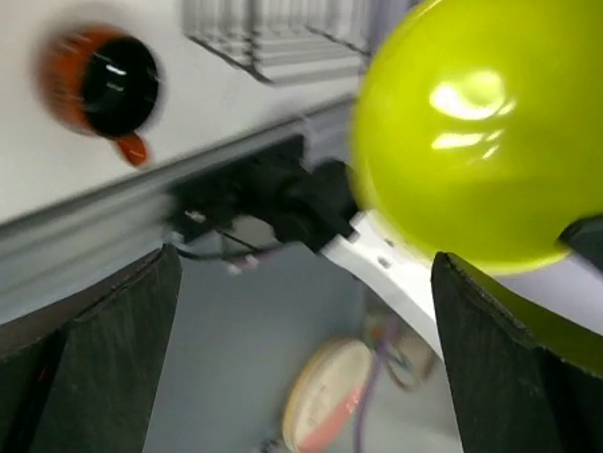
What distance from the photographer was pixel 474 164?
21.4 centimetres

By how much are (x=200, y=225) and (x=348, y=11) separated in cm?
32.7

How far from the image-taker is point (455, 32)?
0.181m

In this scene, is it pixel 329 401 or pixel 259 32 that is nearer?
pixel 259 32

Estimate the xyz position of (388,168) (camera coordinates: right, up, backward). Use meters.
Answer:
(0.034, 0.023, -0.203)

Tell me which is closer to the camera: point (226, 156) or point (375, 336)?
point (226, 156)

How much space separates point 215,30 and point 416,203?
35.9 cm

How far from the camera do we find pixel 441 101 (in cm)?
20.4

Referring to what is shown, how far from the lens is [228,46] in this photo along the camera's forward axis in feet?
1.682

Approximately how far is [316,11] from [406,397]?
2.574ft

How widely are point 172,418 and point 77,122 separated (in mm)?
410

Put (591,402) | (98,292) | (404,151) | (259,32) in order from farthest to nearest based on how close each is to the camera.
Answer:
(259,32) > (404,151) > (98,292) > (591,402)

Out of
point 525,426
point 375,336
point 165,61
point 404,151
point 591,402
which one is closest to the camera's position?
point 591,402

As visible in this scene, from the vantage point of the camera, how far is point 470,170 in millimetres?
214

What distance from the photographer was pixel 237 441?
781 millimetres

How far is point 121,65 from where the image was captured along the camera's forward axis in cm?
39.5

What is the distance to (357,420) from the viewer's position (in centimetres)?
111.3

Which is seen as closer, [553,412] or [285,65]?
[553,412]

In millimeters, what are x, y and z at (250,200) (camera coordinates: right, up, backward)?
(-54, 28, -565)

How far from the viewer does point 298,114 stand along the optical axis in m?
0.640

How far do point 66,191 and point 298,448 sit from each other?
2.074 feet

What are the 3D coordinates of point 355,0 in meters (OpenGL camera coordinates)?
(0.068, 0.285, -0.645)

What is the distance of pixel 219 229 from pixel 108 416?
0.468m
